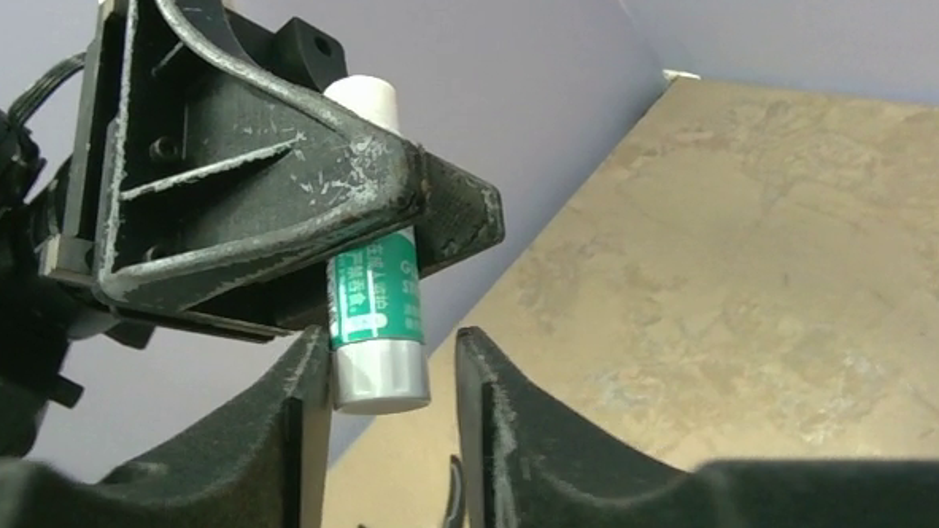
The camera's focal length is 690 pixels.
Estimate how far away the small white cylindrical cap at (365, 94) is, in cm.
16.5
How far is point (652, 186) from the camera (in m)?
0.71
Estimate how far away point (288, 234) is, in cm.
13.8
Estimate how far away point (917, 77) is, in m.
0.55
